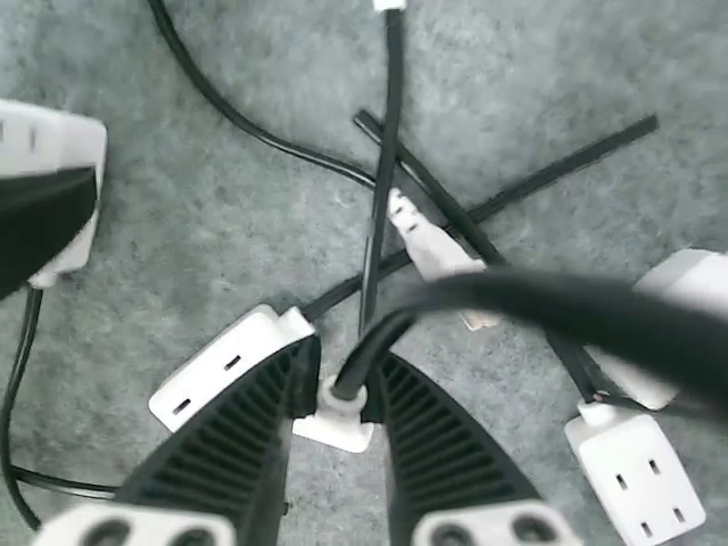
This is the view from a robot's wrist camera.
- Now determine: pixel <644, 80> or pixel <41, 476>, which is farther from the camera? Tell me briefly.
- The farther one is pixel <41, 476>.
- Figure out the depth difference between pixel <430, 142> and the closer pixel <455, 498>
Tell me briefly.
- Pixel <430, 142> sits 3.4in further back.
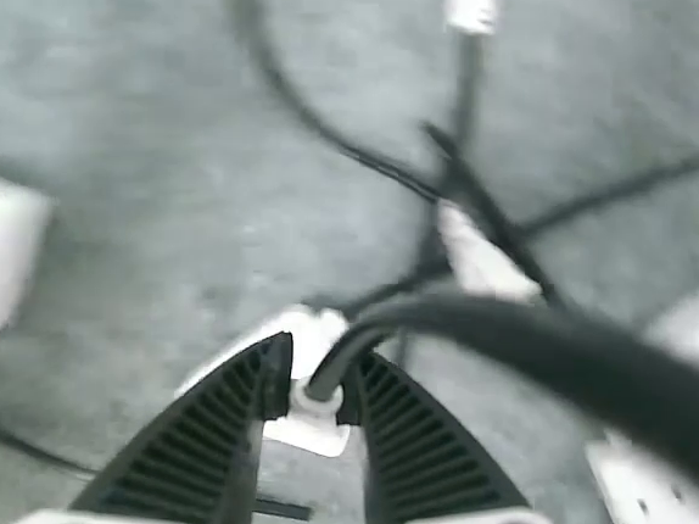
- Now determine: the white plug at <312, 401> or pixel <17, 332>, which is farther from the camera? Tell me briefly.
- The farther one is pixel <17, 332>.
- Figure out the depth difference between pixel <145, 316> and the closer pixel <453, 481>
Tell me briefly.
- Pixel <145, 316> sits 4.4in further back.
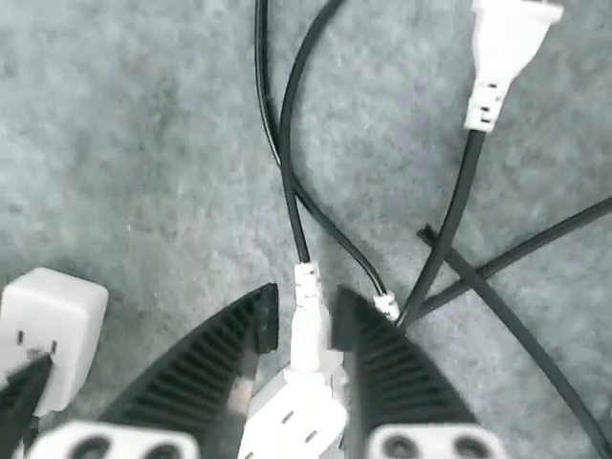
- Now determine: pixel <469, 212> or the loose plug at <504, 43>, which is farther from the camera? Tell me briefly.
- The farther one is pixel <469, 212>.
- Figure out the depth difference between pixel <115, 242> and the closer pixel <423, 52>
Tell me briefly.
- Pixel <115, 242> sits 0.9in further back.
